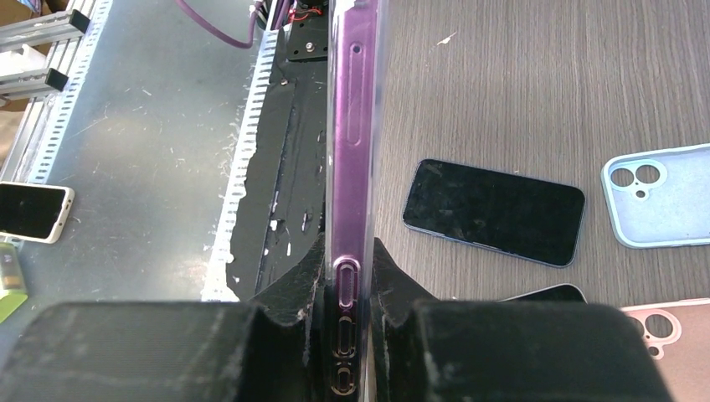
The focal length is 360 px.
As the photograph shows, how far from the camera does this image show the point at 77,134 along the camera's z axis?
548mm

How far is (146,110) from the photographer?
1.679 ft

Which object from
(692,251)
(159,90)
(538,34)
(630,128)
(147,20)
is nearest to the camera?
(692,251)

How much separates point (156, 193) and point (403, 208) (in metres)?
0.322

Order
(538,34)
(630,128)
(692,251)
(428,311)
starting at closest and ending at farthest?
(428,311), (692,251), (630,128), (538,34)

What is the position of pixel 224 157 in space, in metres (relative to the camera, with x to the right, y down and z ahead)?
(-0.161, -0.055, 0.441)

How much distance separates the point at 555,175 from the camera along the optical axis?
1.036ft

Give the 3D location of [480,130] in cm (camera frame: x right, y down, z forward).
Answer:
(11.9, -6.9, 34.9)

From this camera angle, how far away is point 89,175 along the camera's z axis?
51.1 cm

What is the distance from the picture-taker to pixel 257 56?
18.61 inches

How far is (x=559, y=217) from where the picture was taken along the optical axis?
30.0cm

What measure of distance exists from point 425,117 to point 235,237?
24.3 centimetres

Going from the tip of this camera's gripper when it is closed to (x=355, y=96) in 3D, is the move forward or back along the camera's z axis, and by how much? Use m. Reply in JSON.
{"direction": "back", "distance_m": 0.079}

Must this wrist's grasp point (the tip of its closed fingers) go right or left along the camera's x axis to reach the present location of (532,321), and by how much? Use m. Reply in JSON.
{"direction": "right", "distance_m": 0.019}

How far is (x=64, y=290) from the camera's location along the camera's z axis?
0.463m

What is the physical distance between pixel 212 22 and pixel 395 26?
0.930 ft

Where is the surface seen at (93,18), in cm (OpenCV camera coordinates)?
(-46.5, -32.3, 63.1)

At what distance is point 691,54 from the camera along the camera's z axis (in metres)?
0.309

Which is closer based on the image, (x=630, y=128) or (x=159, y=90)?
(x=630, y=128)

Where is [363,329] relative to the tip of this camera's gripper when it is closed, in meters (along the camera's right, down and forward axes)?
(0.005, 0.013, -0.064)

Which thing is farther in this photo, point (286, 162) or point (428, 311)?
point (286, 162)

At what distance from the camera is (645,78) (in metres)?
0.315

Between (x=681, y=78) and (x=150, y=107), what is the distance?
0.609 meters

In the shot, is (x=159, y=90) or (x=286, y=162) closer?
(x=286, y=162)

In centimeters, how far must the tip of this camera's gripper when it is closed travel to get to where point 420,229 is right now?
19.5

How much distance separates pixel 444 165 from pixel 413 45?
153 millimetres

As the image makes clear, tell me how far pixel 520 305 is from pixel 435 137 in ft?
1.122
